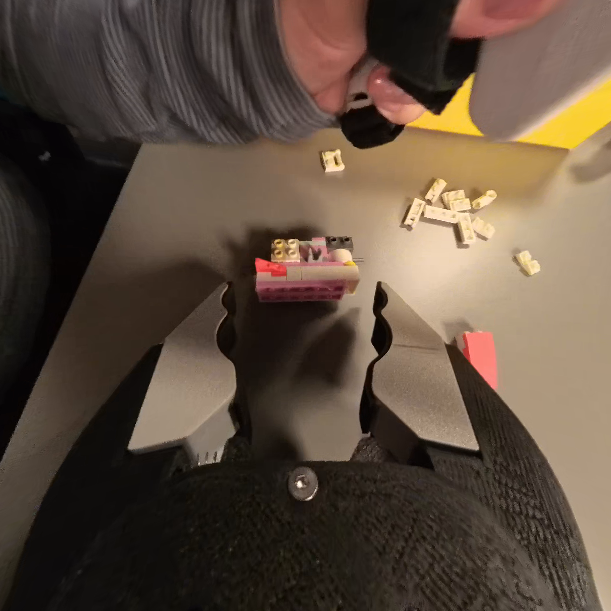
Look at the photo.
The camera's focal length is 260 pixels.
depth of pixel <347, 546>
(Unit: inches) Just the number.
1.7
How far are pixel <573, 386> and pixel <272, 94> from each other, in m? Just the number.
0.232
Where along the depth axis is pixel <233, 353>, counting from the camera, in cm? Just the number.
14.7
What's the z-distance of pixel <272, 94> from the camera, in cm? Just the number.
11.2
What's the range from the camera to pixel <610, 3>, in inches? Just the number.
1.9
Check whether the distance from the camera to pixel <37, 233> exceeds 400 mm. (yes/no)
no
